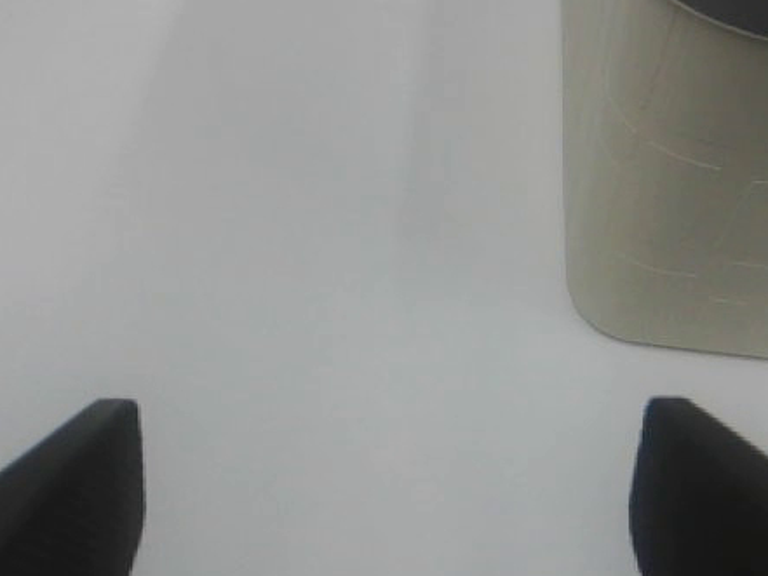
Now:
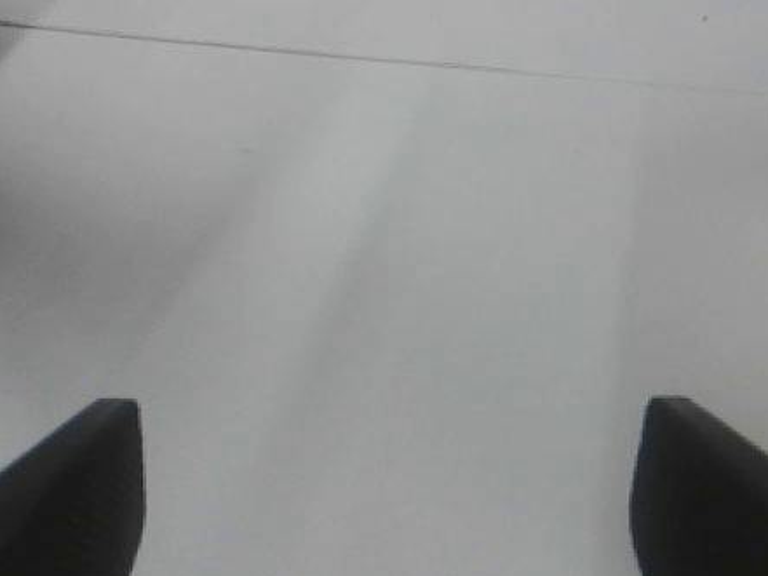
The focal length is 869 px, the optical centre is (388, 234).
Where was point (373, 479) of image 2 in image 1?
[190, 206]
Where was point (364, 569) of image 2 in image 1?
[188, 274]
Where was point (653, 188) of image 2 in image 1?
out of view
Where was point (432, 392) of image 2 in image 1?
[241, 135]
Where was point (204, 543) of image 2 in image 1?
[29, 271]
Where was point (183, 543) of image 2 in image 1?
[8, 273]
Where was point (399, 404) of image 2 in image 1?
[210, 147]
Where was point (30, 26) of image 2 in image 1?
out of view
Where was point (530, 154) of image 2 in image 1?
out of view
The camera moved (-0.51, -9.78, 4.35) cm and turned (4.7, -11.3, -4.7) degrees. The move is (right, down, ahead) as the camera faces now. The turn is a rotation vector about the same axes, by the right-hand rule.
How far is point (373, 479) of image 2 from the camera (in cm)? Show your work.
Match in image 1: (190, 206)
Lens distortion: small
With the camera's turn undone = (190, 206) rotated by (-4.7, 11.3, 4.7) degrees = (365, 268)
Disparity in y = 268 - 479 = -211 px
Pixels from centre = 268 - 234 = 34 px
Depth = (focal length × move down - pixels from centre × move ahead) / disparity = (869 × (-9.78) - 34 × 4.35) / (-211) = (-8498.82 - 147.9) / (-211) = -8646.72 / (-211) = 41.0 cm
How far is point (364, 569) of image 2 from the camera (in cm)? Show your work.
Match in image 1: (188, 274)
Lens distortion: small
With the camera's turn undone = (188, 274) rotated by (-4.7, 11.3, 4.7) degrees = (357, 335)
Disparity in y = 335 - 569 = -234 px
Pixels from centre = 335 - 234 = 101 px
Depth = (focal length × move down - pixels from centre × move ahead) / disparity = (869 × (-9.78) - 101 × 4.35) / (-234) = (-8498.82 - 439.35) / (-234) = -8938.17 / (-234) = 38.2 cm
